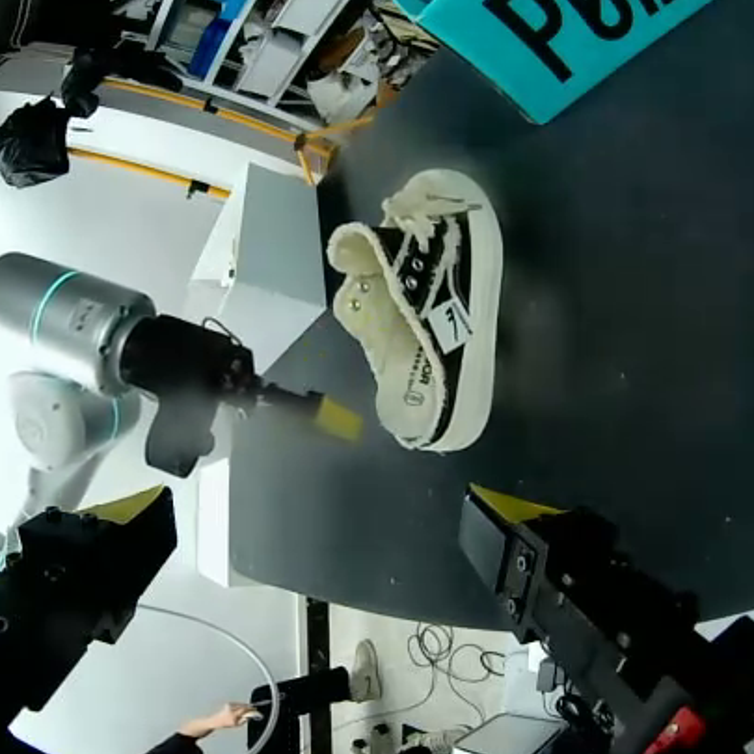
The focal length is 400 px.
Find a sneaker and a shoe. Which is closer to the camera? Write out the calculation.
Sneaker: at (419, 295), depth ~ 27.5 cm
Shoe: at (365, 669), depth ~ 120.1 cm
Compare the depths: 27.5 < 120.1
Closer: sneaker
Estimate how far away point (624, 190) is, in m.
0.200
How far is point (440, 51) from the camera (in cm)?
41.6
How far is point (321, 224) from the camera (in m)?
0.646
